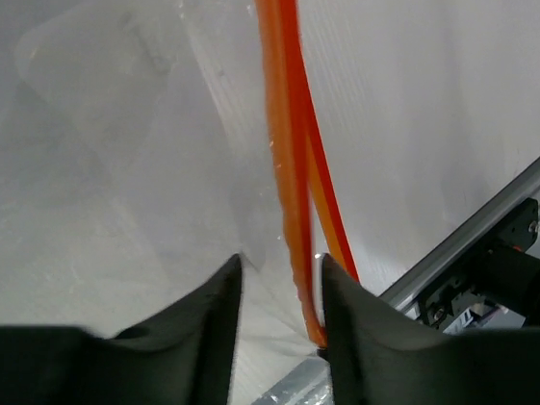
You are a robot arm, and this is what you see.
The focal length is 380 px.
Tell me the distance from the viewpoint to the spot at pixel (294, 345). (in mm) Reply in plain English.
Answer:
313 mm, roughly.
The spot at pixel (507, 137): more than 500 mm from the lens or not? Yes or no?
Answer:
No
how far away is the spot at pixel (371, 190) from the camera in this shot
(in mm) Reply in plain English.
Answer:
Roughly 300 mm.
